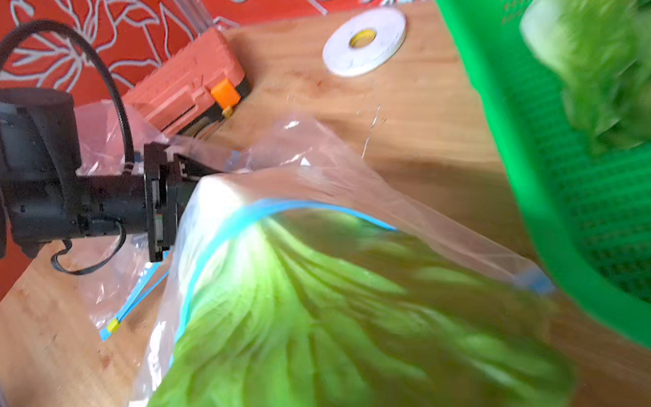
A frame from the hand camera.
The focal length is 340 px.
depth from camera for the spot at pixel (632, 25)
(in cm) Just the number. 21.9
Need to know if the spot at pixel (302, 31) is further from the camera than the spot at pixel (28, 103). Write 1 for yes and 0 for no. 1
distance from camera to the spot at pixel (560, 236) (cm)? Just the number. 18.2
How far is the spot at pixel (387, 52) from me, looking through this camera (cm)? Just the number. 46.3
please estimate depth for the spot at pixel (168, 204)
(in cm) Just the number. 32.1
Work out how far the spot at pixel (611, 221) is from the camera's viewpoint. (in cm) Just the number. 25.8
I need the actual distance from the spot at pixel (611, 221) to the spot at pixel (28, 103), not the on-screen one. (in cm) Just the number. 44.3
